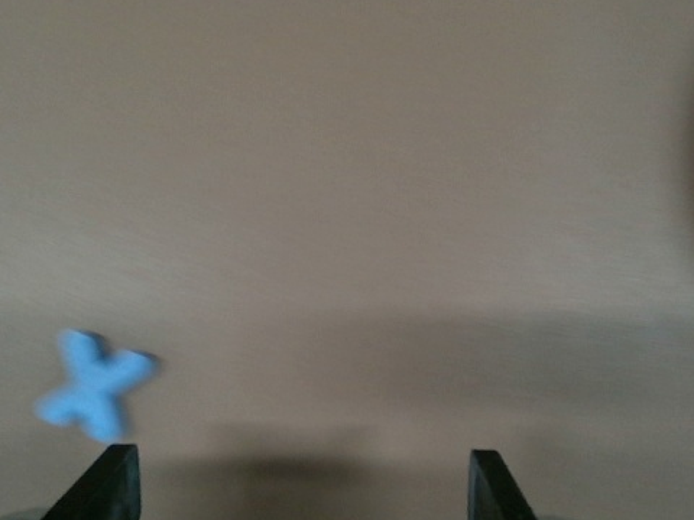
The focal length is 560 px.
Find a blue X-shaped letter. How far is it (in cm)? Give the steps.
Position in the image: (93, 384)
Edges: (81, 427), (109, 350)
Apparent size = √((109 - 81)² + (427 - 350)²) = 82 px
Actual size ≈ 2.8 cm
Distance from the camera = focal length · actual size / apparent size = 560 · 2.8 / 82 = 19.1 cm
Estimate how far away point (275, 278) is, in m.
0.202
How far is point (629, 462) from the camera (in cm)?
20.1
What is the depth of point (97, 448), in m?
0.193
